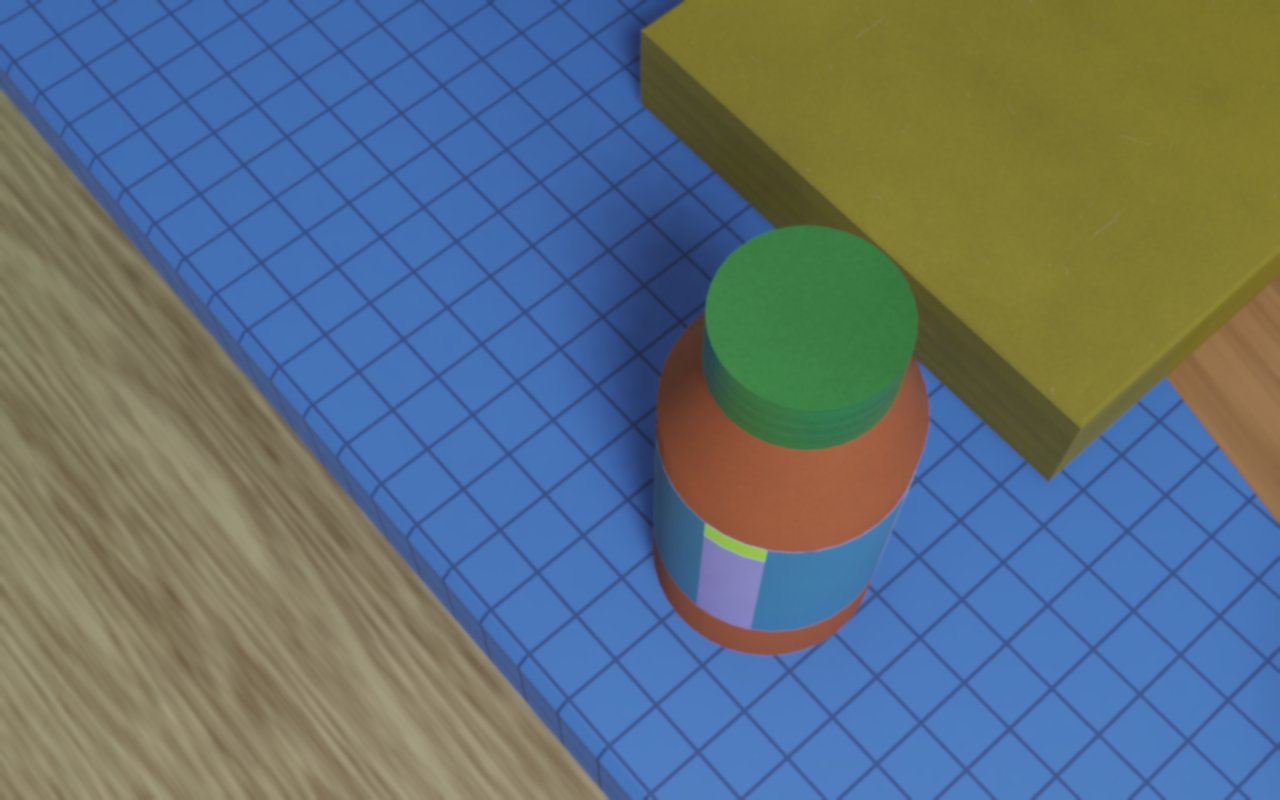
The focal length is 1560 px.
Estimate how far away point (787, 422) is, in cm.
21.8
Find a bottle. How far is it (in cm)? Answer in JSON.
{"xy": [786, 440], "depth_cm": 22.3}
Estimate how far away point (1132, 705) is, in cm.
28.9
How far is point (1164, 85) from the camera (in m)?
0.319
